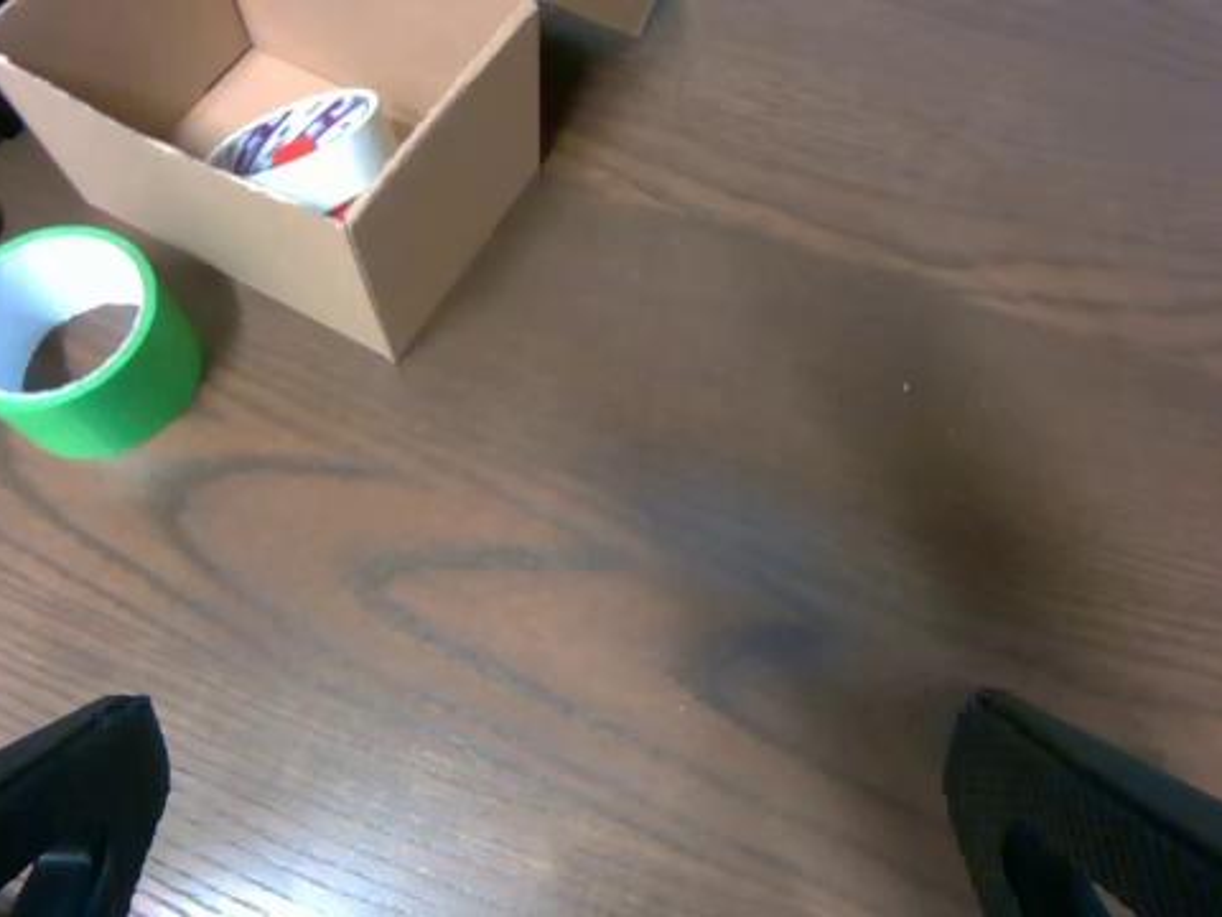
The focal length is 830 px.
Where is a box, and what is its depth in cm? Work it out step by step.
Pixel: (136, 77)
Edge pixels: (70, 179), (528, 179)
Apparent size = 528 − 70 = 458 px
True size ≈ 21.9 cm
Depth = focal length × true size ÷ apparent size = 830 × 21.9 ÷ 458 = 39.7 cm
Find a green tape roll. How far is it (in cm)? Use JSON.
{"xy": [62, 271], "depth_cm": 36.7}
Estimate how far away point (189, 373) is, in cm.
36.7
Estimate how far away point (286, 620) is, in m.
0.333
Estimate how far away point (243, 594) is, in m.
0.337
